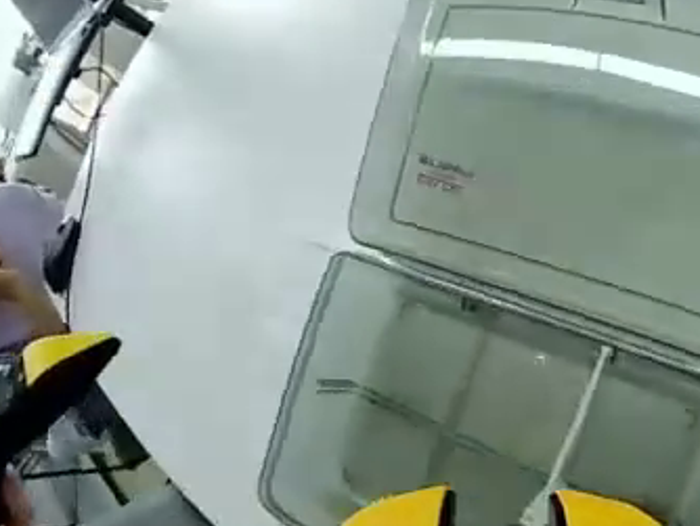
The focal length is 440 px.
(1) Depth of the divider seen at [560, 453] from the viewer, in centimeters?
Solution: The z-distance from the camera to the divider seen at [560, 453] is 14.6cm.
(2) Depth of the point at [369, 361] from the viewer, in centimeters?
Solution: The z-distance from the camera to the point at [369, 361] is 20.9cm.
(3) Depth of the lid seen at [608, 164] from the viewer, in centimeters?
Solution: The z-distance from the camera to the lid seen at [608, 164] is 12.3cm.
